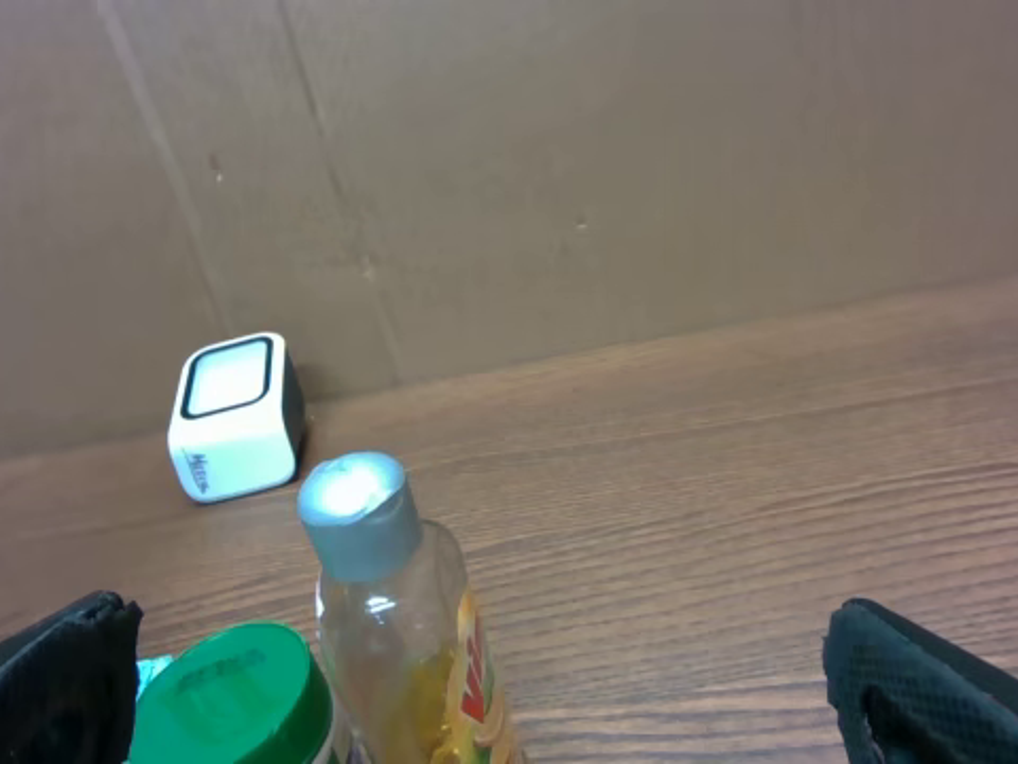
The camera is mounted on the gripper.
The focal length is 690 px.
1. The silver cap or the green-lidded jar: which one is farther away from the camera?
the green-lidded jar
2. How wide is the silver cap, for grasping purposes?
29 millimetres
